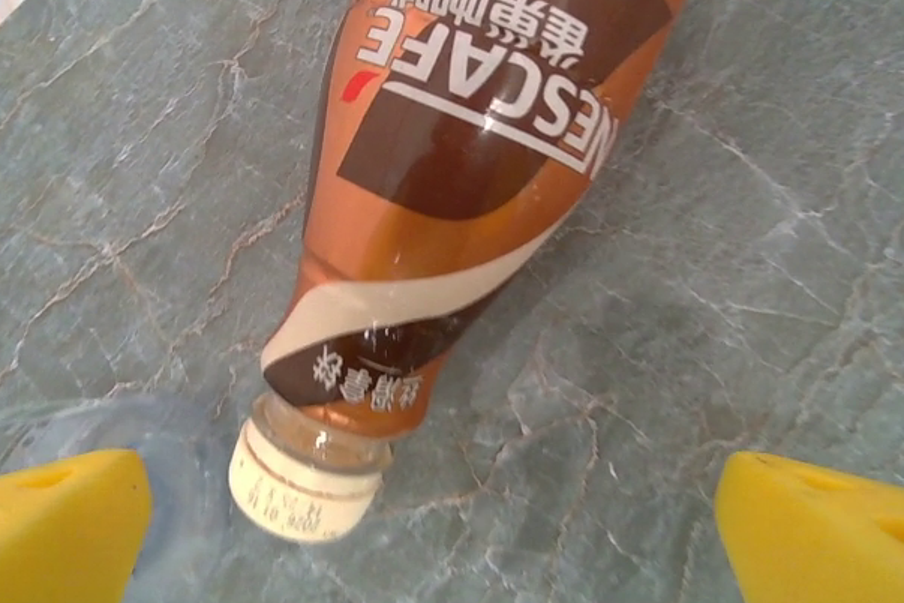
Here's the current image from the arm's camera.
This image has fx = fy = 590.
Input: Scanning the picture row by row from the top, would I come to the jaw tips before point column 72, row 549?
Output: yes
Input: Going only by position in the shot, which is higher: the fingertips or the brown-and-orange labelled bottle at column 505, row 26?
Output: the brown-and-orange labelled bottle at column 505, row 26
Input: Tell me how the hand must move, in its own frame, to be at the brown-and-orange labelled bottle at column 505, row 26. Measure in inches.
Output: right by 0.4 inches, then up by 2.6 inches, then forward by 1.0 inches
